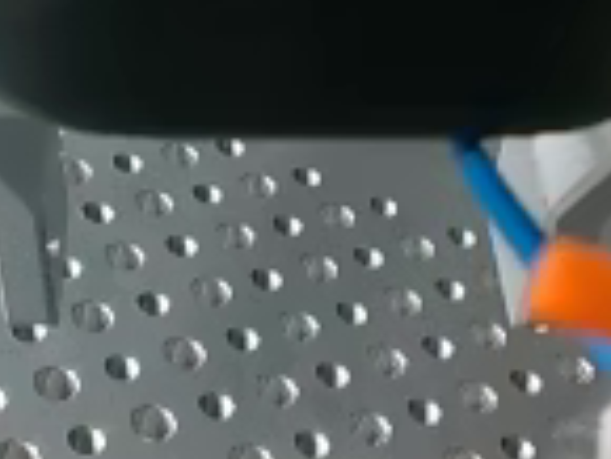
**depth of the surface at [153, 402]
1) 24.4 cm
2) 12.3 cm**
1

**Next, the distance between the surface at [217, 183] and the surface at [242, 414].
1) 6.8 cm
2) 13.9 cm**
1

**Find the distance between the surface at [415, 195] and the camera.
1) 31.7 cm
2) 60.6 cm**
1

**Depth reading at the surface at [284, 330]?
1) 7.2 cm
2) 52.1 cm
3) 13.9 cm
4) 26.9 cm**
4

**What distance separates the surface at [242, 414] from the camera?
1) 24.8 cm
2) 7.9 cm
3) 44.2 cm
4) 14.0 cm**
1

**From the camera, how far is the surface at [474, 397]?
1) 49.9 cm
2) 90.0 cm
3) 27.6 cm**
3

